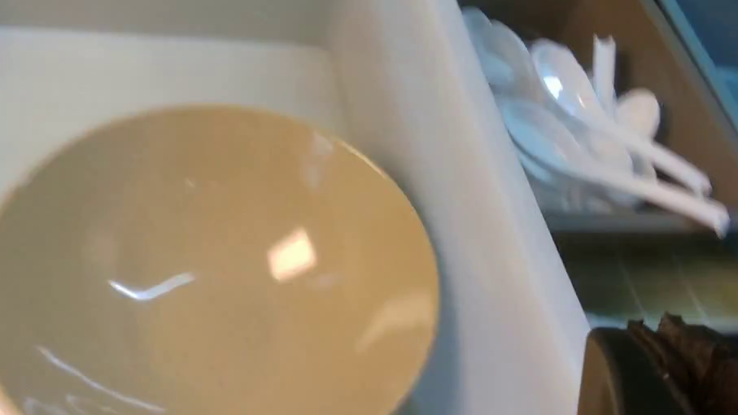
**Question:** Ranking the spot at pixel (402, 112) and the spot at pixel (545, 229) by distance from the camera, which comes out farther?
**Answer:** spot at pixel (402, 112)

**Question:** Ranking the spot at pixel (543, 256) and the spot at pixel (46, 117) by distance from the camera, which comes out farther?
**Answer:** spot at pixel (46, 117)

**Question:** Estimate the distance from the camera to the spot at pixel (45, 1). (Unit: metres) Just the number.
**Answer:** 0.556

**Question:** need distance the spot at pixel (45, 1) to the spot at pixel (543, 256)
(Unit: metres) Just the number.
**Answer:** 0.431

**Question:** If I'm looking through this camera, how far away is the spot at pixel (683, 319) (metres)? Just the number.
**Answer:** 0.517

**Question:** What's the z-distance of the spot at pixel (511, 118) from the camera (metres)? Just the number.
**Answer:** 0.504

